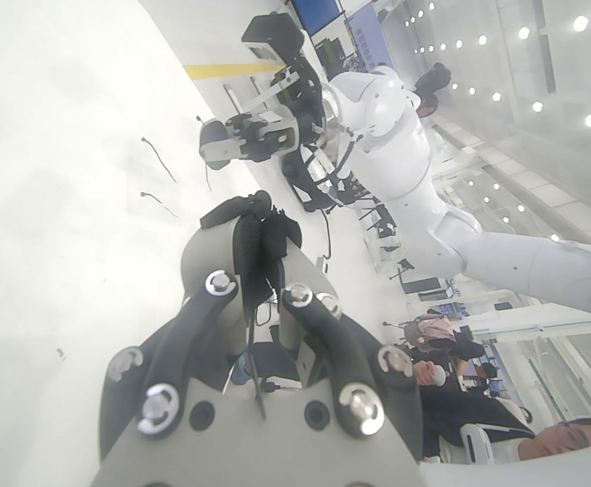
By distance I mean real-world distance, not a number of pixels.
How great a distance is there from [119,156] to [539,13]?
6.453m

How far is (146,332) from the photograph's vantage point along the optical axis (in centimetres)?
30.9

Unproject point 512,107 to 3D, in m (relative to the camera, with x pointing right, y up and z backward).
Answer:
(3.921, 2.524, -5.232)

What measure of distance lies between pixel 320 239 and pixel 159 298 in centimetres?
256.4

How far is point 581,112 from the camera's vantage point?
4308 millimetres

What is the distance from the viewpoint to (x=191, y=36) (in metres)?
1.892

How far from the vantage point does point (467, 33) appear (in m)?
5.362

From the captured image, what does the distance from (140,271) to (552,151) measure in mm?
6589

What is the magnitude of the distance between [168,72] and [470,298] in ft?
19.562

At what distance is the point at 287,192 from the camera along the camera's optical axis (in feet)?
8.374

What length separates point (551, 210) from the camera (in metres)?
4.791

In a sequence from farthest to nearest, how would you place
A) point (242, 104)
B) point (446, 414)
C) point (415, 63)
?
point (415, 63) > point (242, 104) > point (446, 414)

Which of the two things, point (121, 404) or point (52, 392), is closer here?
point (121, 404)

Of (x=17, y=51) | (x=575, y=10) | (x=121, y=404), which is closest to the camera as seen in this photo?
(x=121, y=404)

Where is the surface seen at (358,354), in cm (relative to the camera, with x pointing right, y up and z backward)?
(1.6, -2.9, -7.6)

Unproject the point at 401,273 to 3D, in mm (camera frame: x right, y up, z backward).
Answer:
(1931, -526, -5333)

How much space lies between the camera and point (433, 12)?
5.757m

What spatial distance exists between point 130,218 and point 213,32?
2765 mm

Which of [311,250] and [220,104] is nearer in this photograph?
[220,104]

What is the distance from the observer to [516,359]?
194.21 inches

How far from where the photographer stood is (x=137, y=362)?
0.069 metres

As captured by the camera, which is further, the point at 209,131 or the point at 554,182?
the point at 554,182

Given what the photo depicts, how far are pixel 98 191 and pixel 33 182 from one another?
6.4 cm
